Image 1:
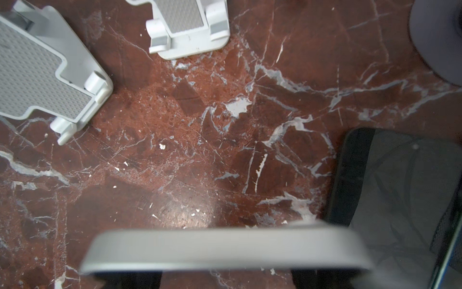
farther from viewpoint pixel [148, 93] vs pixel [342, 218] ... pixel [148, 93]
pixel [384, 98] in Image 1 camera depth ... 4.8 inches
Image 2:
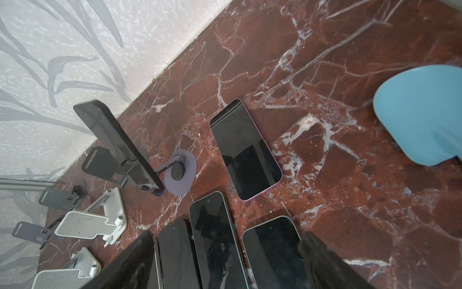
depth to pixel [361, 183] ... 6.9 inches
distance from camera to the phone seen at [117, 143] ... 8.2 inches
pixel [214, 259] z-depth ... 9.1 inches
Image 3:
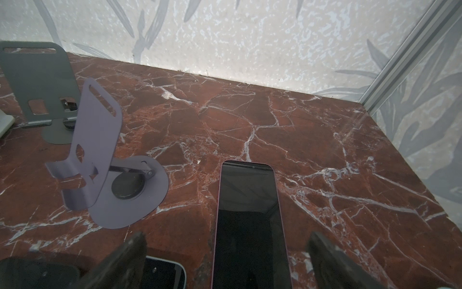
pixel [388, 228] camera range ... 7.7 inches
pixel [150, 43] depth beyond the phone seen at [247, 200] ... 8.3 inches
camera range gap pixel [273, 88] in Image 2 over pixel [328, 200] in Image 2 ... 2.8 inches
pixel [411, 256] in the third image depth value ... 7.0 inches
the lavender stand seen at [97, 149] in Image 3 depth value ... 4.9 inches
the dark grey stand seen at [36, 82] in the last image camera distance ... 7.0 inches
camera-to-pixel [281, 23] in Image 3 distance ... 13.6 inches
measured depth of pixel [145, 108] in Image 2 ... 17.5 inches
